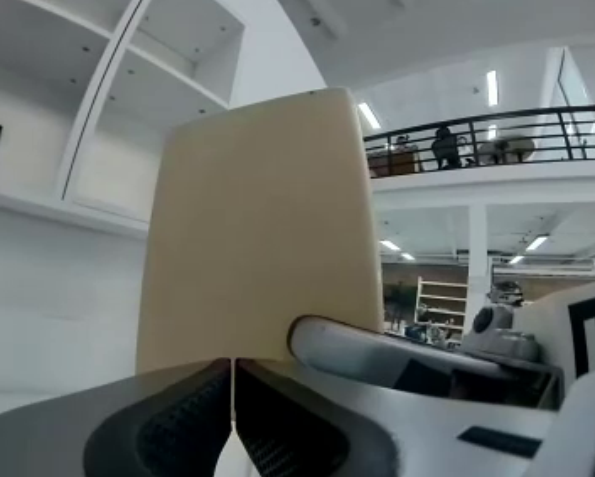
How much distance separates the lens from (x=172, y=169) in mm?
171

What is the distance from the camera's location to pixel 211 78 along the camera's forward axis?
23.94 inches

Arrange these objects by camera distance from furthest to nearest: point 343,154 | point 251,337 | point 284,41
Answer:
1. point 284,41
2. point 343,154
3. point 251,337

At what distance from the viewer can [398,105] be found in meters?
4.305

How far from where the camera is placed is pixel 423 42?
366.4 cm

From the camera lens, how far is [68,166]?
0.862 feet

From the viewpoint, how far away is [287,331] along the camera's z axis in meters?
0.136

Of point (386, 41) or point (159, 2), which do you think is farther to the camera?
point (386, 41)

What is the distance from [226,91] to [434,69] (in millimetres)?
4901

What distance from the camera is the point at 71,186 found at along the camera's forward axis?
10.57 inches

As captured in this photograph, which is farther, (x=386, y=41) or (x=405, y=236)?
(x=405, y=236)

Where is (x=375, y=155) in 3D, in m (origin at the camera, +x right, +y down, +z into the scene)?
(1.257, -1.288, 4.009)

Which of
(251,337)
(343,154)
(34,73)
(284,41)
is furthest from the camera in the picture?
(284,41)

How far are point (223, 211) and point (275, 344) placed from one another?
0.087m

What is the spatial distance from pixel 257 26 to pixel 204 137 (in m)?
1.269

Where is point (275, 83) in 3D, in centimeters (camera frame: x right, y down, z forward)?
(-7.5, -73.5, 110.0)

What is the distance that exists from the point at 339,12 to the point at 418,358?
5.210 metres

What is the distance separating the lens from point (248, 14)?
961 millimetres

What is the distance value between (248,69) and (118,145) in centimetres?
69.2

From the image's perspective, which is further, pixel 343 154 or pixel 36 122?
pixel 36 122

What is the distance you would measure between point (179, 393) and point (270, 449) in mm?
43

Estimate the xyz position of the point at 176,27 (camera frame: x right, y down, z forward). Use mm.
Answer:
(-311, -615, 544)

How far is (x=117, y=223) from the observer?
33.2 centimetres
